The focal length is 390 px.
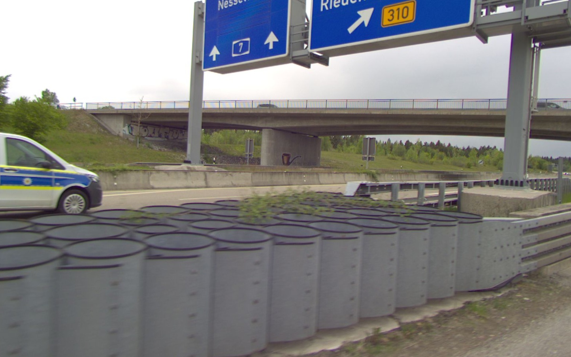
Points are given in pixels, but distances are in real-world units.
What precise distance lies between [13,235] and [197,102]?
577 inches

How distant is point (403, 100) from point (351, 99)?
5.92 metres

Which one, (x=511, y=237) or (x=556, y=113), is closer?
(x=511, y=237)

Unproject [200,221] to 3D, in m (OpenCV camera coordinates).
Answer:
(-0.85, 0.41, 3.84)

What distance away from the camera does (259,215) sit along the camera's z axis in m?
4.06

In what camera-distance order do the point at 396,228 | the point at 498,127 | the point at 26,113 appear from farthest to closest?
the point at 498,127, the point at 26,113, the point at 396,228

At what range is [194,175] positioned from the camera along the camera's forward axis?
66.0 ft

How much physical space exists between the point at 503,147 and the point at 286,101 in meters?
40.2

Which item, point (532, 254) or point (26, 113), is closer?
point (532, 254)

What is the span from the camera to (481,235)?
15.3 ft

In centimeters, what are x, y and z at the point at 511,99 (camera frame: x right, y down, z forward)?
(627, -212, 1136)

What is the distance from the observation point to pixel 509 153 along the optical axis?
11.4 metres

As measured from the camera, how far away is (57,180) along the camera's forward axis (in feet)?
27.6

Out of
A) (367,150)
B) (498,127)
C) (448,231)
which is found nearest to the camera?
(448,231)

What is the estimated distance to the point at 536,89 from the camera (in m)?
12.0

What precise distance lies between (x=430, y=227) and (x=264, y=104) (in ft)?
158

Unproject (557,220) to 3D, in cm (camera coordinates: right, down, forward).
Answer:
(388, 57, 595)

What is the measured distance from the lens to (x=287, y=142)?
55.7 meters

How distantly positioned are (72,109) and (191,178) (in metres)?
51.4

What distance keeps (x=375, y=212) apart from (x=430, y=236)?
0.74m

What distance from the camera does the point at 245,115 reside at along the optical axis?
176 feet

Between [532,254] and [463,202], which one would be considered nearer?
[532,254]

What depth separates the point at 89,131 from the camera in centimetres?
5509
